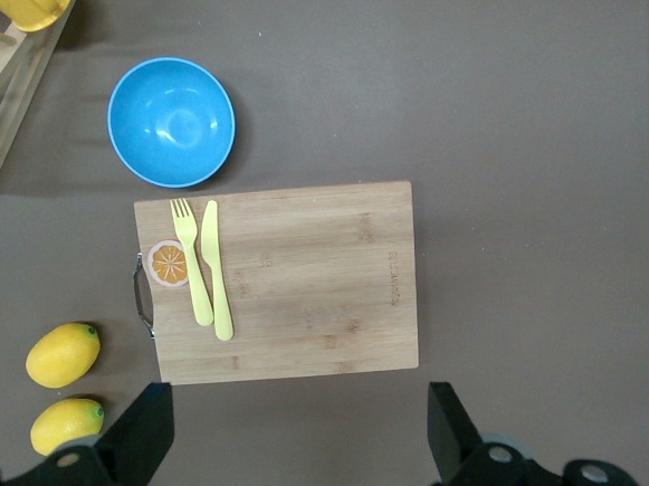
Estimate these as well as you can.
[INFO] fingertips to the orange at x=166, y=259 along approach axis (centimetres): 35.6
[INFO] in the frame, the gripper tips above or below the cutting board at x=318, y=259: below
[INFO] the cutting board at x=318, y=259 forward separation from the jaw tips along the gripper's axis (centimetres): 36.0
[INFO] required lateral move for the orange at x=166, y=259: left
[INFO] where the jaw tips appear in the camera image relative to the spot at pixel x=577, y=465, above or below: above
